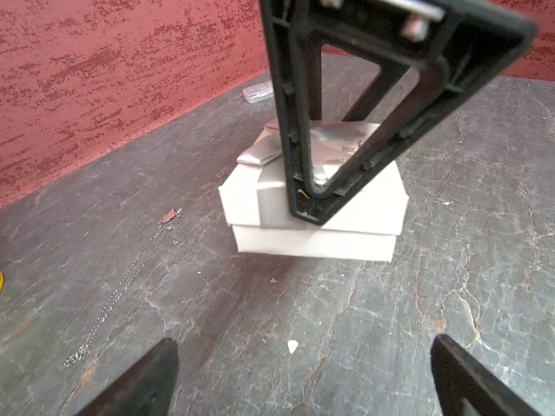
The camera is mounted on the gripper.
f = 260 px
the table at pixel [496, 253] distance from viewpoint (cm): 22
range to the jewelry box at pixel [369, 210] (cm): 10
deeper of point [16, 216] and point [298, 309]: point [16, 216]
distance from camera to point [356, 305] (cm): 22
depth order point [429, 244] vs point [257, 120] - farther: point [257, 120]
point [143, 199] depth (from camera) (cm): 38
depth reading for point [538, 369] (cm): 16
